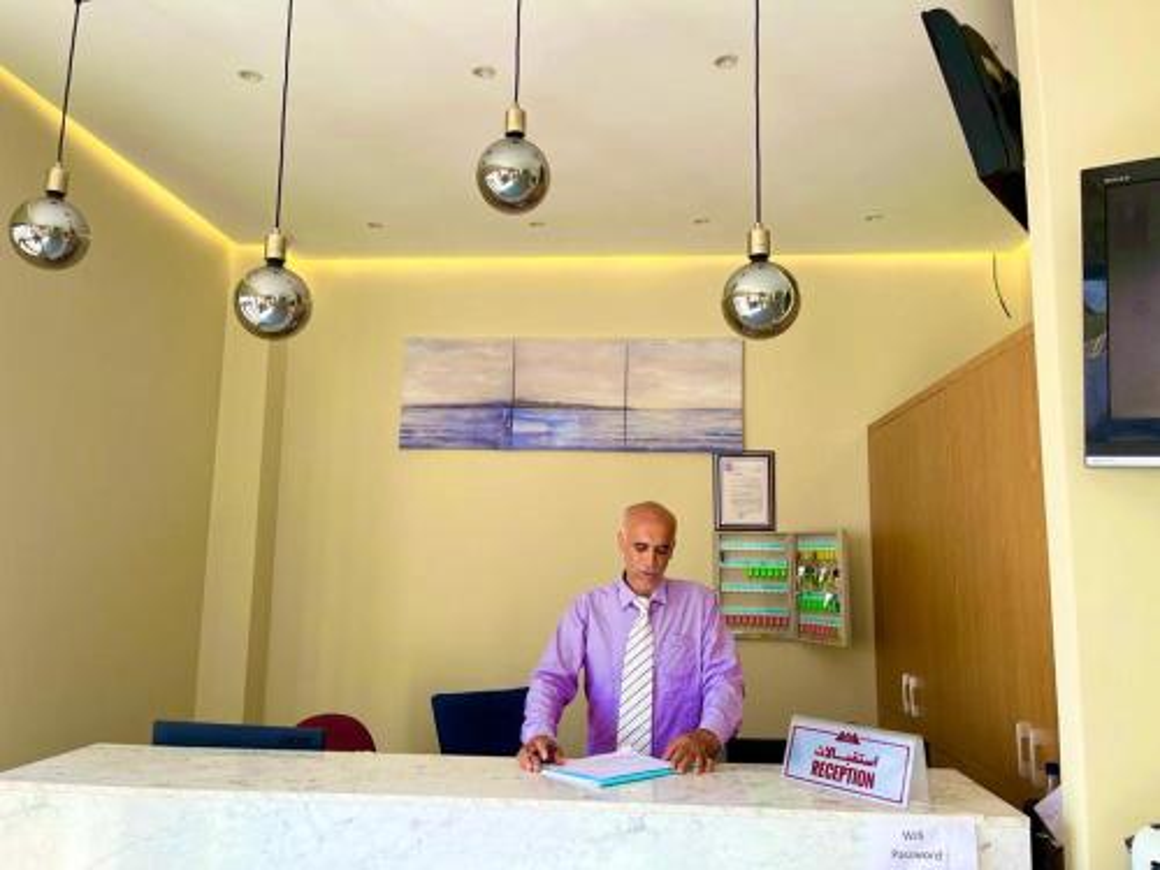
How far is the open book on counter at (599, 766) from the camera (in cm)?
198.7
